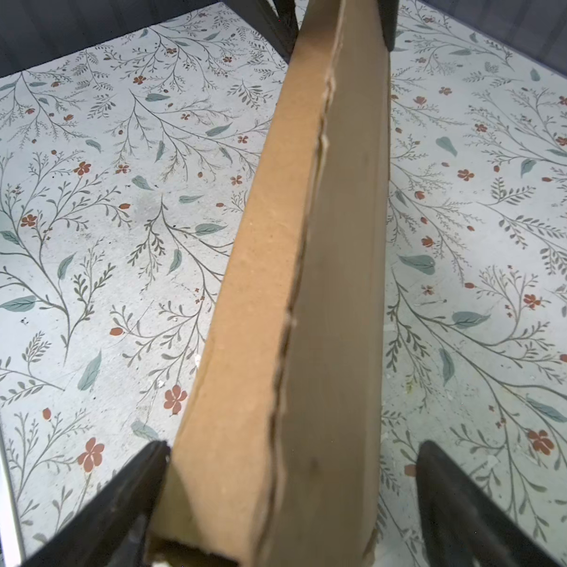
Relative to the jaws, the side-to-side position of the cardboard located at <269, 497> is 0.004 m left.
Looking through the camera, the cardboard is about 0.075 m away.
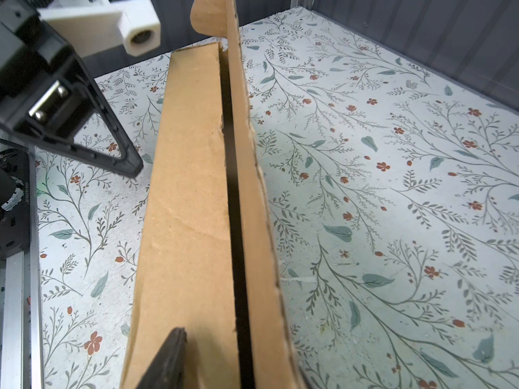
Relative to the jaws, the side-to-side position of the cardboard located at <184, 276> is 0.018 m left.
Looking through the camera, the cardboard located at <184, 276> is about 0.116 m away.
